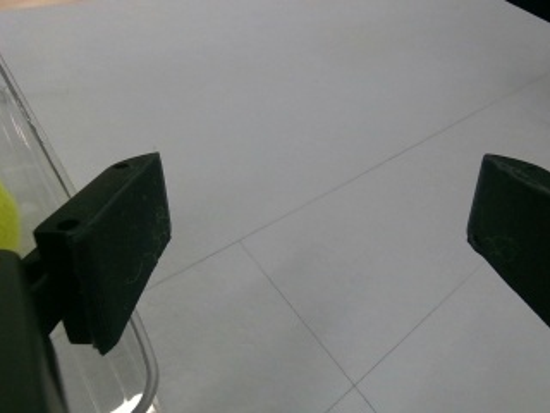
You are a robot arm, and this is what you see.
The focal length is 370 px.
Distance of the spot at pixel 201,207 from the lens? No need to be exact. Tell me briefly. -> The spot at pixel 201,207 lies at roughly 0.21m from the camera.
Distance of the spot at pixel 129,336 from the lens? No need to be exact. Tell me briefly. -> The spot at pixel 129,336 lies at roughly 0.16m from the camera.
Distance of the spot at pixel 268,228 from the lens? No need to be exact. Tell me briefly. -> The spot at pixel 268,228 lies at roughly 0.21m from the camera.
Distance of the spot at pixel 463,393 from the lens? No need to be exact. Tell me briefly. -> The spot at pixel 463,393 lies at roughly 0.17m from the camera.
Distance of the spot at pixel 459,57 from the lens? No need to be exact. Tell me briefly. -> The spot at pixel 459,57 lies at roughly 0.38m from the camera.
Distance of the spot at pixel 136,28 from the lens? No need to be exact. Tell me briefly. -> The spot at pixel 136,28 lies at roughly 0.33m from the camera.
